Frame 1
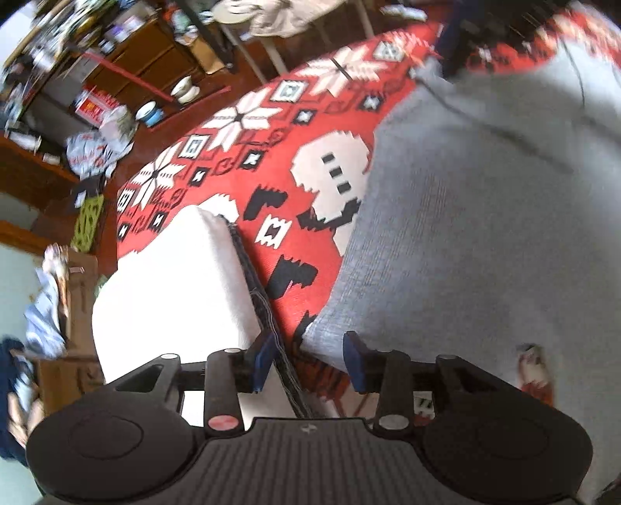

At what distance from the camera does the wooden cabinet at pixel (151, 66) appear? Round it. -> 103 cm
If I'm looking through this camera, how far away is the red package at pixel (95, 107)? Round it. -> 116 cm
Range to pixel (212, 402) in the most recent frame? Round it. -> 7 cm
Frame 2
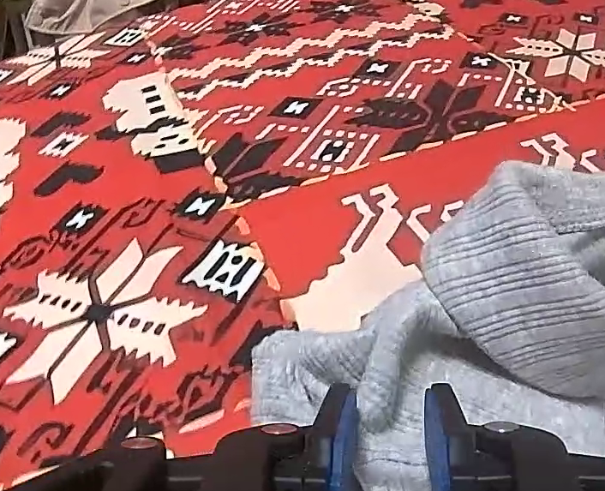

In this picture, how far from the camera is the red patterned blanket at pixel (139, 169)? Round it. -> 37 cm
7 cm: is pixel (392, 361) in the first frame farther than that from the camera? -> yes
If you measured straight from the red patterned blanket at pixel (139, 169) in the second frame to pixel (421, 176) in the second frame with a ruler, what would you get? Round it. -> 16 cm
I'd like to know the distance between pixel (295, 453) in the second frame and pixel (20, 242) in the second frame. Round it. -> 28 cm
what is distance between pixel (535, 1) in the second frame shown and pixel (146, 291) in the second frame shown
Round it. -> 45 cm
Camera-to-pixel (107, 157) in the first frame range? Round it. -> 137 cm
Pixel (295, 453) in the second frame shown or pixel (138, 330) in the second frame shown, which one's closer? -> pixel (295, 453) in the second frame shown
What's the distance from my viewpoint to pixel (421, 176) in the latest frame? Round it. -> 34 cm
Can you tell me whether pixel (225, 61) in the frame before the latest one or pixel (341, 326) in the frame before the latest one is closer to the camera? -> pixel (341, 326) in the frame before the latest one
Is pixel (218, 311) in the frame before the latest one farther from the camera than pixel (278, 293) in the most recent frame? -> no
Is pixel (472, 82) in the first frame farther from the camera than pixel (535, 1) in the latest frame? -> no
